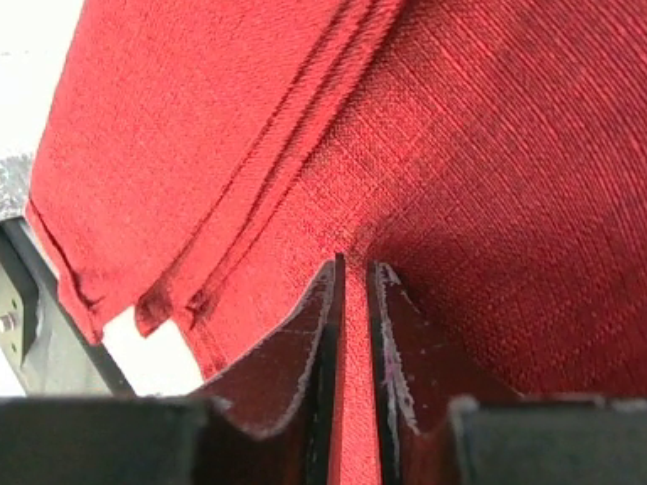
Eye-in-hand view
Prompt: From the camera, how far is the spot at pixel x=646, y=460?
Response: 3.3 centimeters

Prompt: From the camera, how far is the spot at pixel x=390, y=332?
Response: 10.8 centimeters

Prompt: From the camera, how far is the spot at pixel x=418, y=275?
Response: 14.7 centimeters

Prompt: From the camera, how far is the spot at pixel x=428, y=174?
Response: 13.5 centimeters

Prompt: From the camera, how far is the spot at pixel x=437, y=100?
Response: 12.8 centimeters

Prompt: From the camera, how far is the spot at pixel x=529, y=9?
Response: 10.8 centimeters

